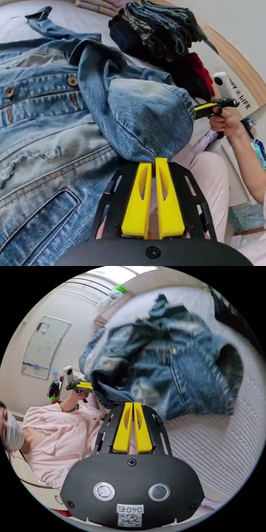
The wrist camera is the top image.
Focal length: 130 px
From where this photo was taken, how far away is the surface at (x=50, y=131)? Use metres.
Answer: 0.180 m.
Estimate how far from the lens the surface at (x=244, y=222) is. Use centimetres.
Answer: 108.0 cm.
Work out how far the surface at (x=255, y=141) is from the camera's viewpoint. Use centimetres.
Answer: 73.8 cm.
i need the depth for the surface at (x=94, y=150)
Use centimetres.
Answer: 18.4 cm.
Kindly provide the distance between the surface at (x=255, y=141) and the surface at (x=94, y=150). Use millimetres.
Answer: 1235 mm.
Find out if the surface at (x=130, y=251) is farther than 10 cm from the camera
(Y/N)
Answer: N.
